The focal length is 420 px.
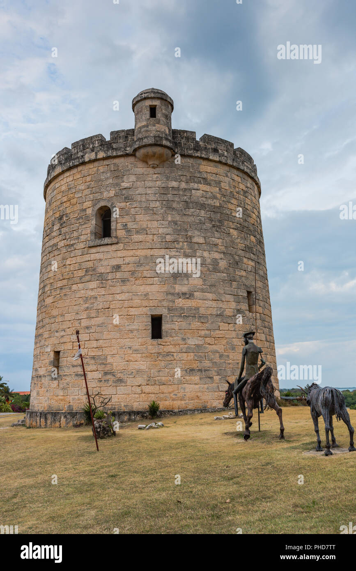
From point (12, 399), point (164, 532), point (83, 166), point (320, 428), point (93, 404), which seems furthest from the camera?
point (12, 399)

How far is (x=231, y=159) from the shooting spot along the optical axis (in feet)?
53.5

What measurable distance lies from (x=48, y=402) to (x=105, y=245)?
19.1 ft

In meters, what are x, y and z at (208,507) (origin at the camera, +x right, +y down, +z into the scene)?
(0.37, 2.66, 5.03)

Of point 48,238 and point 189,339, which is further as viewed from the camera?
point 48,238

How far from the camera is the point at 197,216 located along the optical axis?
14.9 m

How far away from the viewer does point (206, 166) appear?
15.6 meters

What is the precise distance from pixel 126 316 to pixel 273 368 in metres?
6.35

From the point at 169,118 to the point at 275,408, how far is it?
452 inches

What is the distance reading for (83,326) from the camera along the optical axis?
14.3 m

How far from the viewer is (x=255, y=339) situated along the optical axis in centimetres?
1537

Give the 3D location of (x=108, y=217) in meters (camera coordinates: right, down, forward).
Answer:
(-2.58, -2.51, 15.62)

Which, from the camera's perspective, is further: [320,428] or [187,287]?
[187,287]

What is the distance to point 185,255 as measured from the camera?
1443cm

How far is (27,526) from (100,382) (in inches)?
331

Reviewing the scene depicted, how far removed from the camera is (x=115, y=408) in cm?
1313

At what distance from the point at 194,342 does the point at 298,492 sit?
28.5 feet

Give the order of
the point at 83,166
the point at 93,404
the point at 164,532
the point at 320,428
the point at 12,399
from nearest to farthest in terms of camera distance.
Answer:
the point at 164,532 → the point at 320,428 → the point at 93,404 → the point at 83,166 → the point at 12,399

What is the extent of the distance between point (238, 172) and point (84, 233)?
6.56 m

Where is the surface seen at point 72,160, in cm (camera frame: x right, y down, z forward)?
(-410, -485, 1623)

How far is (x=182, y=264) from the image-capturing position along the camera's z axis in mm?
14344

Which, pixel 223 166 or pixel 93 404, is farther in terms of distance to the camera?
pixel 223 166
